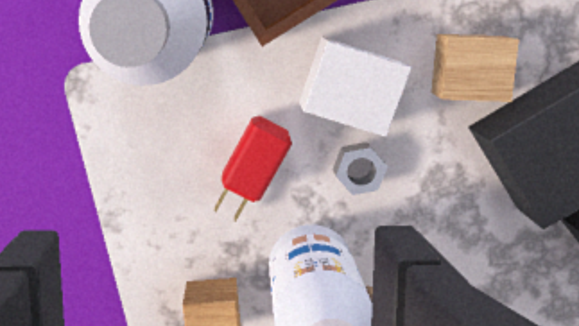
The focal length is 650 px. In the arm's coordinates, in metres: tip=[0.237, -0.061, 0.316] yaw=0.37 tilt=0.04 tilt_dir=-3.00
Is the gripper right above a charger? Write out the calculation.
Charger: pixel (255, 162)
Where the gripper would land: (231, 102)
Error right in the picture ≈ 0.013 m
Error up in the picture ≈ -0.029 m
Picture right, in the arm's axes = (cos(yaw), sin(yaw)) = (cos(0.37), sin(0.37)) = (0.932, 0.362)
Picture up, in the arm's axes = (-sin(yaw), cos(yaw)) = (-0.362, 0.932)
Move = error right × picture right + error up × picture up = 0.013 × (0.932, 0.362) + (-0.029) × (-0.362, 0.932) = (0.023, -0.022) m
Goal = tip + move = (0.237, -0.061) + (0.023, -0.022) = (0.260, -0.083) m
Distance to move = √(0.023² + (-0.022)²) = 0.032 m
Lined up (within 0.02 m)? 0.032 ≥ 0.02, so no
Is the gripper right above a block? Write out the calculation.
Block: pixel (354, 86)
Where the gripper would land: (231, 102)
Error right in the picture ≈ 0.066 m
Error up in the picture ≈ 0.013 m
Picture right, in the arm's axes = (cos(yaw), sin(yaw)) = (cos(0.37), sin(0.37)) = (0.932, 0.362)
Picture up, in the arm's axes = (-sin(yaw), cos(yaw)) = (-0.362, 0.932)
Move = error right × picture right + error up × picture up = 0.066 × (0.932, 0.362) + 0.013 × (-0.362, 0.932) = (0.057, 0.036) m
Goal = tip + move = (0.237, -0.061) + (0.057, 0.036) = (0.294, -0.025) m
Distance to move = √(0.057² + 0.036²) = 0.067 m
Lined up (within 0.02 m)? 0.067 ≥ 0.02, so no
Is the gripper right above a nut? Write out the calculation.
Nut: pixel (364, 181)
Where the gripper would land: (231, 102)
Error right in the picture ≈ 0.077 m
Error up in the picture ≈ -0.046 m
Picture right, in the arm's axes = (cos(yaw), sin(yaw)) = (cos(0.37), sin(0.37)) = (0.932, 0.362)
Picture up, in the arm's axes = (-sin(yaw), cos(yaw)) = (-0.362, 0.932)
Move = error right × picture right + error up × picture up = 0.077 × (0.932, 0.362) + (-0.046) × (-0.362, 0.932) = (0.088, -0.015) m
Goal = tip + move = (0.237, -0.061) + (0.088, -0.015) = (0.325, -0.076) m
Distance to move = √(0.088² + (-0.015)²) = 0.089 m
Lined up (within 0.02 m)? 0.089 ≥ 0.02, so no
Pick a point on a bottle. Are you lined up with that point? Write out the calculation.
Bottle: pixel (144, 20)
Where the gripper would land: (231, 102)
Error right in the picture ≈ -0.031 m
Error up in the picture ≈ 0.055 m
Picture right, in the arm's axes = (cos(yaw), sin(yaw)) = (cos(0.37), sin(0.37)) = (0.932, 0.362)
Picture up, in the arm's axes = (-sin(yaw), cos(yaw)) = (-0.362, 0.932)
Move = error right × picture right + error up × picture up = -0.031 × (0.932, 0.362) + 0.055 × (-0.362, 0.932) = (-0.049, 0.040) m
Goal = tip + move = (0.237, -0.061) + (-0.049, 0.040) = (0.188, -0.021) m
Distance to move = √((-0.049)² + 0.040²) = 0.063 m
Lined up (within 0.02 m)? 0.063 ≥ 0.02, so no
